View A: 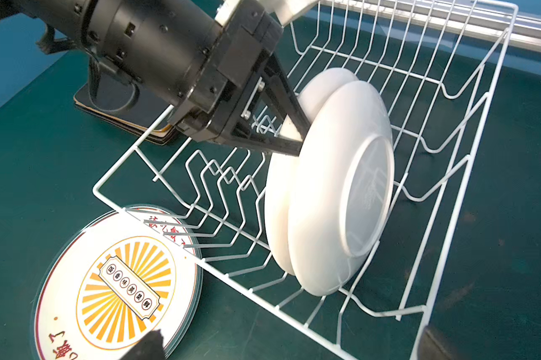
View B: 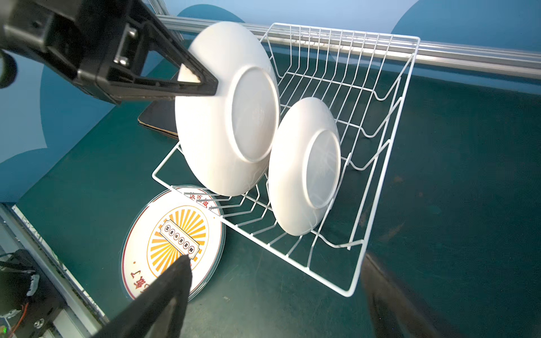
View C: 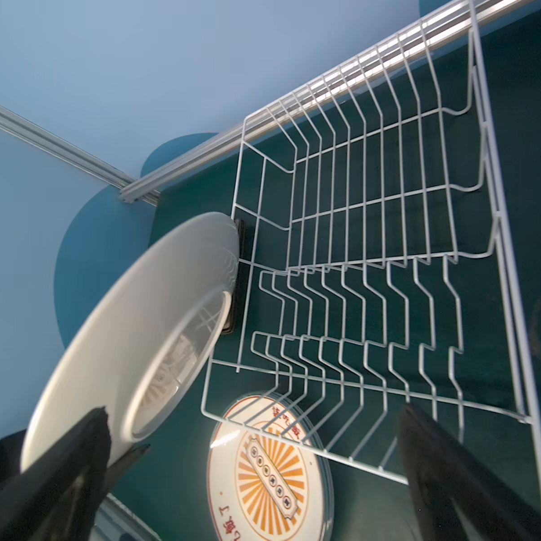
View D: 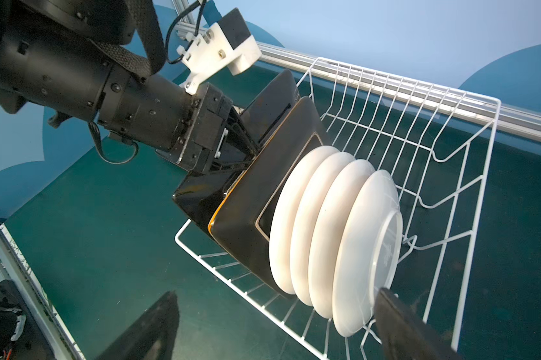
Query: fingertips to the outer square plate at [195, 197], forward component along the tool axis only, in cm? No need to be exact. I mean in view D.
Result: 13 cm
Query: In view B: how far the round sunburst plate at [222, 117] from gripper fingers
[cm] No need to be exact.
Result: 13 cm
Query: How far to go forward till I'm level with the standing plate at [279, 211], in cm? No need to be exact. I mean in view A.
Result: 13 cm
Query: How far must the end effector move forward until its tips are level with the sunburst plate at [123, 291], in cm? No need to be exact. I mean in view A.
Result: 20 cm
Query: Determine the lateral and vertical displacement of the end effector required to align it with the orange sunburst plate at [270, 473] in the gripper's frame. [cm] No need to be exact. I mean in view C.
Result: Right: 4 cm, down: 36 cm
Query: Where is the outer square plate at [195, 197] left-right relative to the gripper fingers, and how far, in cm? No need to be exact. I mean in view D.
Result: Left: 8 cm
